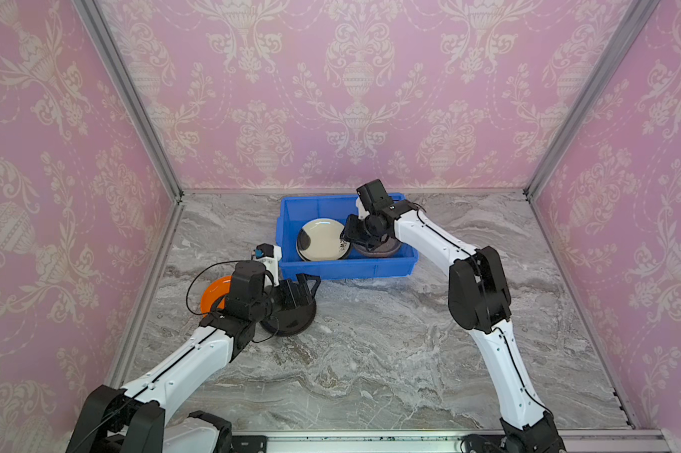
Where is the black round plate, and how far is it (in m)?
(283, 324), 0.919 m
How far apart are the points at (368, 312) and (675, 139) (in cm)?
76.1
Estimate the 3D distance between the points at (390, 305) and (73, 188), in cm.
78.5
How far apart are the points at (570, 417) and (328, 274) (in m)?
0.639
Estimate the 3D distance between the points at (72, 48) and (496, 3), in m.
0.928
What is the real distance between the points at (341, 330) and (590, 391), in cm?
57.7
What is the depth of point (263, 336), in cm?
91.8
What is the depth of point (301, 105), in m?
1.018
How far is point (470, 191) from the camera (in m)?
1.258
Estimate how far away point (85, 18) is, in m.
0.822
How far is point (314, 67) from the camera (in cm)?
94.9
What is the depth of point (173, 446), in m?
0.528
